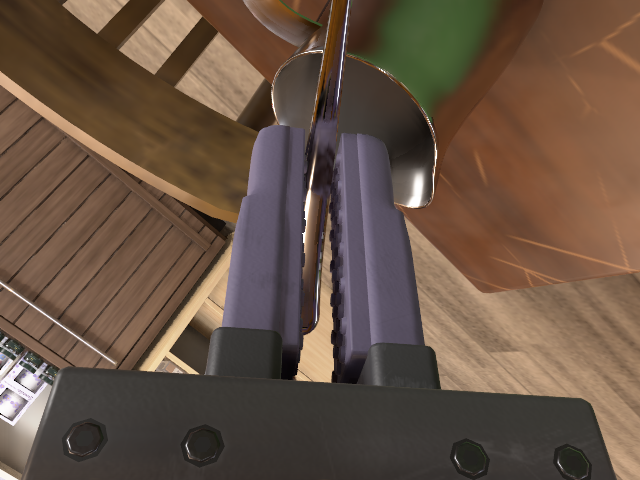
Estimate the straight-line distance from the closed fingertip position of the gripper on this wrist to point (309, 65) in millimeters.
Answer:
127

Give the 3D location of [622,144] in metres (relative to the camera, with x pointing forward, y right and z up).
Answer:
(0.291, 0.156, 0.049)

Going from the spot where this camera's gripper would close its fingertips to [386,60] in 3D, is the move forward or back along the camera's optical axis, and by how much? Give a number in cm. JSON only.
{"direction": "forward", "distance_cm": 5.8}

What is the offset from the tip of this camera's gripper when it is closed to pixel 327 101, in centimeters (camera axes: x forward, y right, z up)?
(-1.0, 0.2, 1.0)

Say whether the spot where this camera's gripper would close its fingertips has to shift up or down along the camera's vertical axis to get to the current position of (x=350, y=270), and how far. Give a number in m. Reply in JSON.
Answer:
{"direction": "down", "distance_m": 0.024}

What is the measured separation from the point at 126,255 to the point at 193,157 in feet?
5.615

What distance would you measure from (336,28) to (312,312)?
7.0cm

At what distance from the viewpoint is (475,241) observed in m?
0.412

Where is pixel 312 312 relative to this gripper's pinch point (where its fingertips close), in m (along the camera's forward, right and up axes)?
(0.017, -0.002, -0.038)

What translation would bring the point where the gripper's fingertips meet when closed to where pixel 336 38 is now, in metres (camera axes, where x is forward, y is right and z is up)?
(-0.017, 0.004, 0.021)

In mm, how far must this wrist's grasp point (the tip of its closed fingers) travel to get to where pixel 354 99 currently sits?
149

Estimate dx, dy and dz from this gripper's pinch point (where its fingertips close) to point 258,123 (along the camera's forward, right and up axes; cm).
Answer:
(36.0, -5.3, 8.2)

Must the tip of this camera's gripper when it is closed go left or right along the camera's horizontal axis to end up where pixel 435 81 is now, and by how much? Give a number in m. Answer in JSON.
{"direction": "right", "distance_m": 0.040}

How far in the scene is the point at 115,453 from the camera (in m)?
0.062

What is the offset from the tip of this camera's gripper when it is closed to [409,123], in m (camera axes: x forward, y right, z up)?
(0.138, 0.043, 0.036)

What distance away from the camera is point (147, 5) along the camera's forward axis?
503 mm

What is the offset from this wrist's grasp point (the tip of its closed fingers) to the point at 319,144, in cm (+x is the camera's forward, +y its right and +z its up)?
(-0.5, 0.0, 0.2)

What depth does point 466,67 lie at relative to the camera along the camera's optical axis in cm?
20.6

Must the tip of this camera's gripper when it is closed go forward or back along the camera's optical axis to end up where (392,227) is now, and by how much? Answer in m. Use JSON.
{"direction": "back", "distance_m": 0.024}
